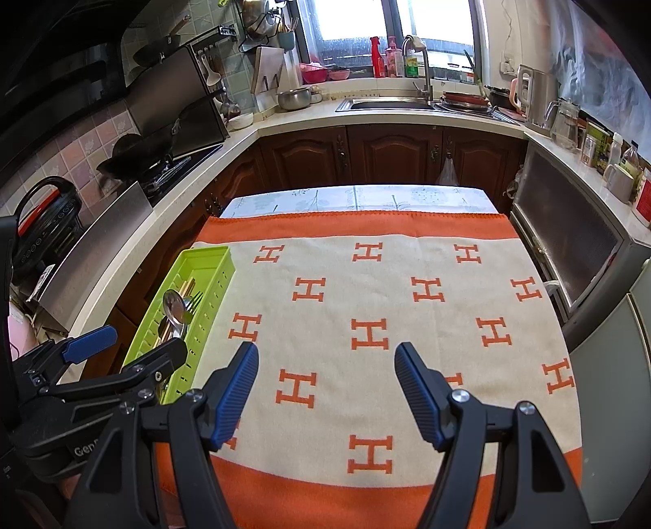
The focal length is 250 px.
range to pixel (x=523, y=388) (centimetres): 21.4
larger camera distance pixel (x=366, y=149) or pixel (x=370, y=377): pixel (x=366, y=149)
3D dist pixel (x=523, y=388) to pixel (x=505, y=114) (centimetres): 124.2
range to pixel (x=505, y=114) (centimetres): 75.4
